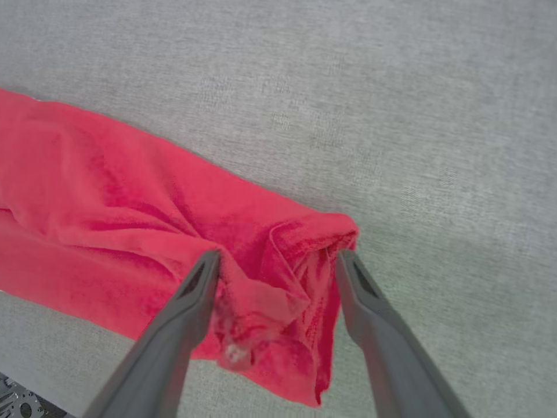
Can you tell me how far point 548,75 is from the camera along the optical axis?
0.475 ft

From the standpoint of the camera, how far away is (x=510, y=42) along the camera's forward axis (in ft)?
0.490

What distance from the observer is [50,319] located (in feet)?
0.638

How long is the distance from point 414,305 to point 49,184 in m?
0.215

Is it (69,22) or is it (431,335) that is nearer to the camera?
(431,335)

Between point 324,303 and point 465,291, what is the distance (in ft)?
0.229

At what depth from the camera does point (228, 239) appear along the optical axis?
0.146 m

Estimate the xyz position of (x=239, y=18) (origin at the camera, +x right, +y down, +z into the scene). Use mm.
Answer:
(-24, -117, 174)

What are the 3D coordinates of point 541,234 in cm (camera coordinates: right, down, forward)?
(12.6, 1.2, 13.8)

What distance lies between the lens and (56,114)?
0.548 ft

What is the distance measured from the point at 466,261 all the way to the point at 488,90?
88mm

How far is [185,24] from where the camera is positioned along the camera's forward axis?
0.591 feet

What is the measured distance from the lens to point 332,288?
0.137m

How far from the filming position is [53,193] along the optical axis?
164 millimetres

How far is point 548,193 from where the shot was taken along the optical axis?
0.139 meters

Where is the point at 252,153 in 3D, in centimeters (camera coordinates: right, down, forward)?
(-1.5, -3.1, 16.3)

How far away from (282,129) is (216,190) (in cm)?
5.0

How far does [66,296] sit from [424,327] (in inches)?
8.09

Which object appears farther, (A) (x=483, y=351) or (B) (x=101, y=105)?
(B) (x=101, y=105)

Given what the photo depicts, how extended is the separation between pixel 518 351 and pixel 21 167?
0.290 meters

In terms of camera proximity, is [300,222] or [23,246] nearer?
[300,222]
